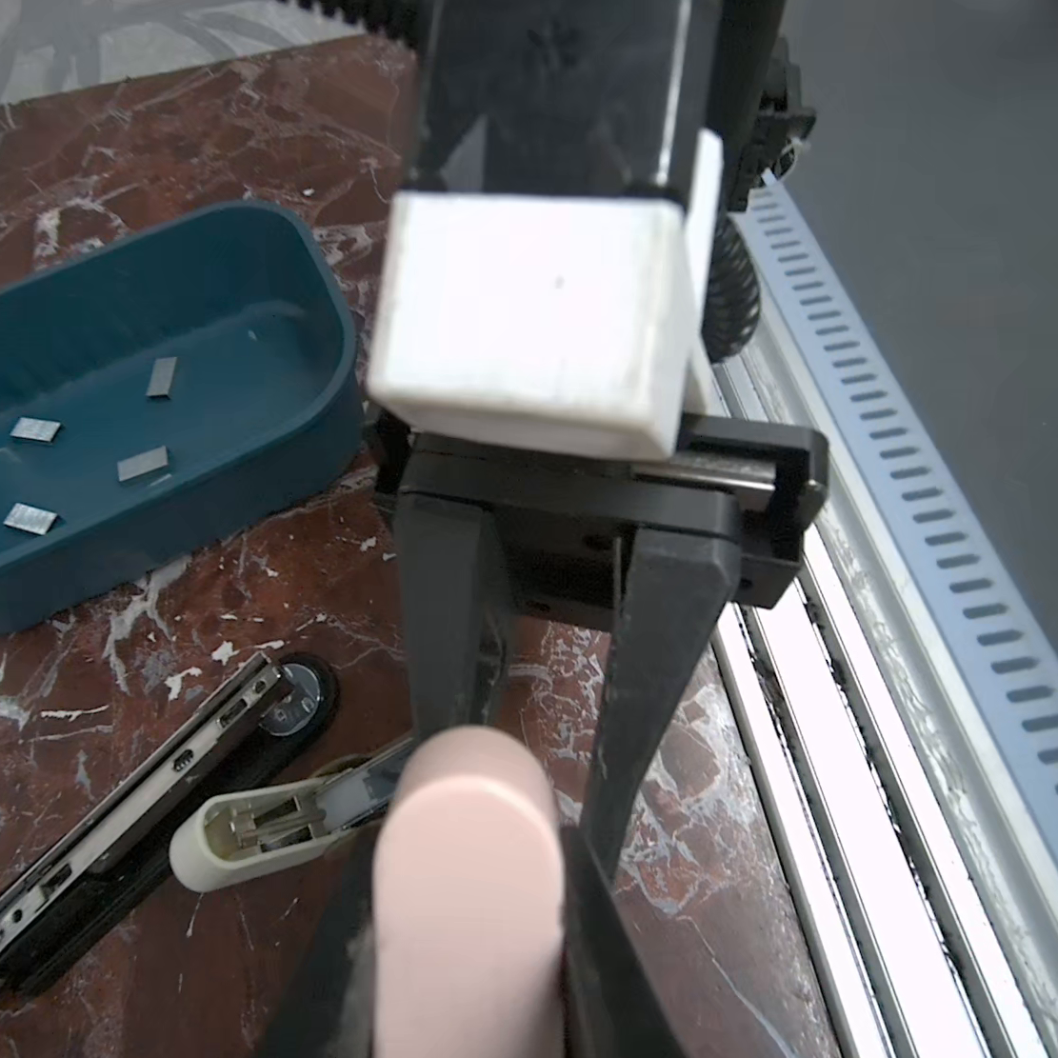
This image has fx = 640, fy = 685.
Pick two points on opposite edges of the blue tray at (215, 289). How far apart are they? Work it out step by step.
Real span ≈ 16.8 cm
Edge pixels: (13, 285), (142, 574)
Span in the image = sqrt((142 - 13)^2 + (574 - 285)^2) = 316 px
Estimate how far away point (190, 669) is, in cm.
29.9
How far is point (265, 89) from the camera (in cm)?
53.6
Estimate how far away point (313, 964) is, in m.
0.068
